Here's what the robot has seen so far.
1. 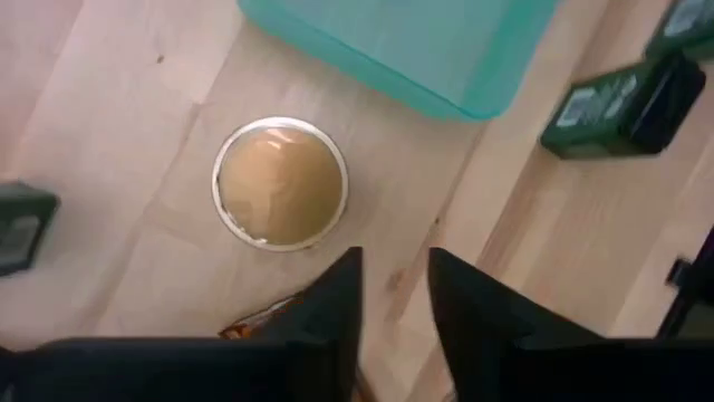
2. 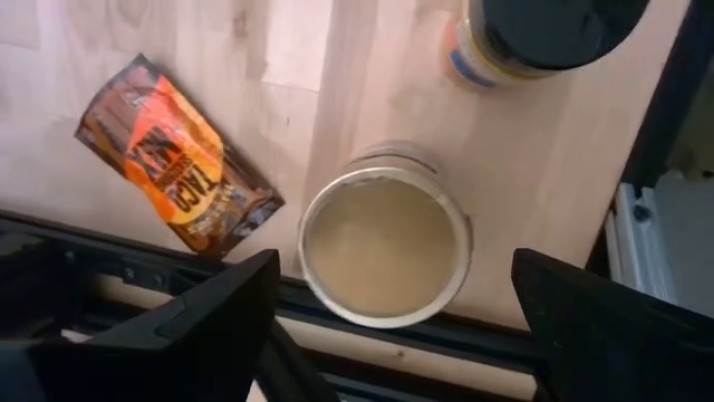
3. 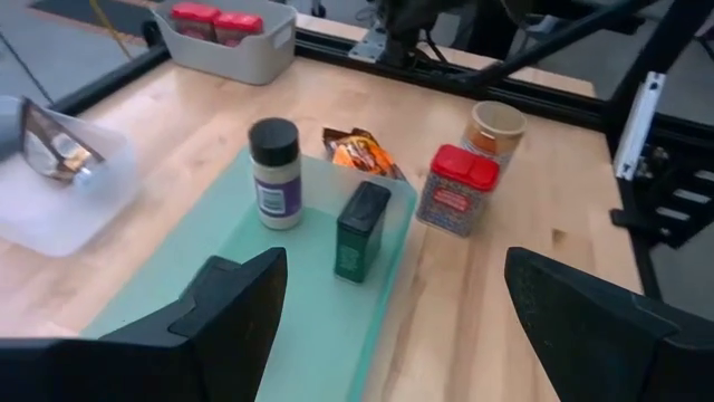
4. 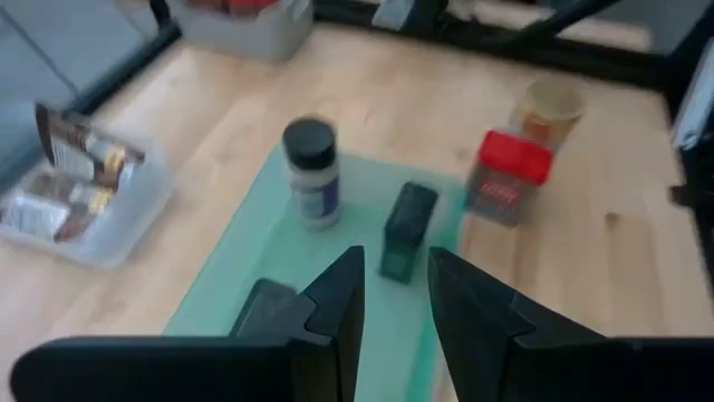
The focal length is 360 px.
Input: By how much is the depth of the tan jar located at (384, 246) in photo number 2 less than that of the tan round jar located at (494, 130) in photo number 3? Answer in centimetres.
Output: 23.2
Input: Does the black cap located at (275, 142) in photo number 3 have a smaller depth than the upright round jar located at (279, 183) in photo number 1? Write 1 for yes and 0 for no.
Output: 0
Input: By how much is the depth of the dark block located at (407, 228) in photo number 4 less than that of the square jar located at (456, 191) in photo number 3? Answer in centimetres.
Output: 8.2
